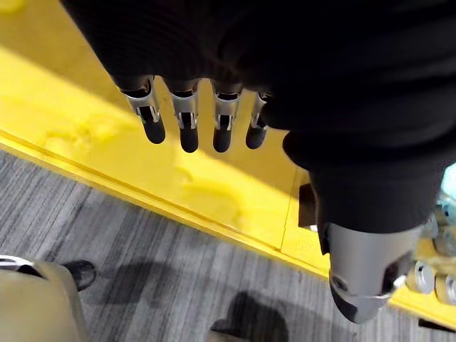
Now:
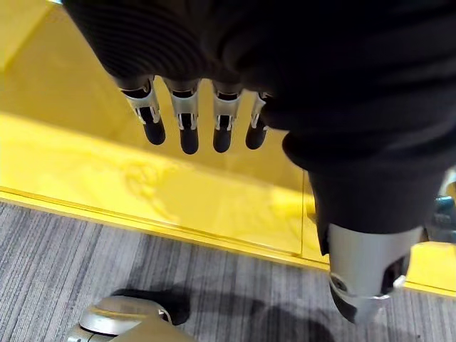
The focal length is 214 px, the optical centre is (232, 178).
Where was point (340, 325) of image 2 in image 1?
[293, 316]
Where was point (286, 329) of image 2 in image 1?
[249, 314]
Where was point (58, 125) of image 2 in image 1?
[75, 87]
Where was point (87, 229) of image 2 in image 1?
[74, 194]
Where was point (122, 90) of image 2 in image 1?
on the gripper
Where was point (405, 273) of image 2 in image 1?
on the gripper
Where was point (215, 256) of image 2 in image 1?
[197, 241]
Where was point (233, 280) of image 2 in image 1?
[210, 265]
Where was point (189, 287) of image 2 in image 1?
[168, 266]
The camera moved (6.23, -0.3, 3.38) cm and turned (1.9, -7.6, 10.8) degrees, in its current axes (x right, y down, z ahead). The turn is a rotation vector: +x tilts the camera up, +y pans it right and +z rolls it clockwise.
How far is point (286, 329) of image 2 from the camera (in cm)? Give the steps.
Match in image 1: (249, 314)
Lens distortion: small
With the camera's turn undone = (249, 314) rotated by (-1.9, 7.6, -10.8) degrees = (306, 320)
Parallax in x = 306 − 286 = 20 px
Pixels from centre = 306 − 232 = 74 px
Depth = (focal length × move right − pixels from centre × move ahead) ÷ parallax = (214 × 6.23 − 74 × 3.38) ÷ 20 = (1333.22 − 250.12) ÷ 20 = 1083.1 ÷ 20 = 54.2 cm
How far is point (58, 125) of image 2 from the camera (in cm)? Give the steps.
Match in image 1: (75, 87)
Lens distortion: small
With the camera's turn undone = (75, 87) rotated by (-1.9, 7.6, -10.8) degrees = (104, 128)
Parallax in x = 104 − 58 = 46 px
Pixels from centre = 104 − 232 = -128 px
Depth = (focal length × move right − pixels from centre × move ahead) ÷ parallax = (214 × 6.23 − (-128) × 3.38) ÷ 46 = (1333.22 − (-432.64)) ÷ 46 = 1765.86 ÷ 46 = 38.4 cm
